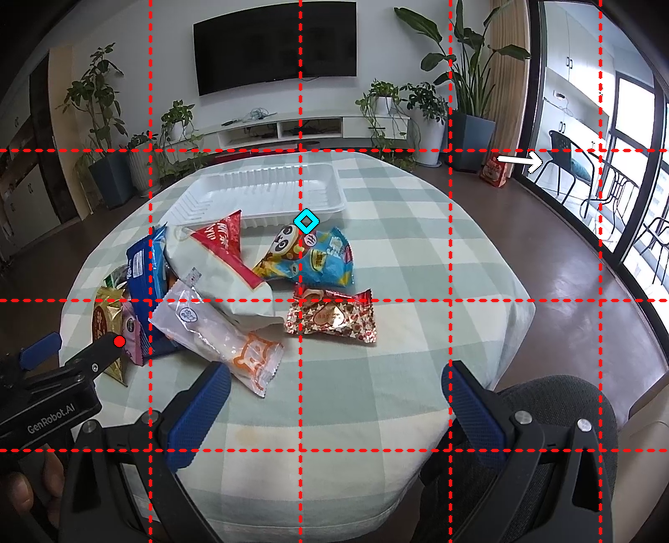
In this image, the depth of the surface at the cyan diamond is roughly 33cm.
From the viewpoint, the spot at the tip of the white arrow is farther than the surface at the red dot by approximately 162cm.
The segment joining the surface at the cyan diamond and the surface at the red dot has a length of 26cm.
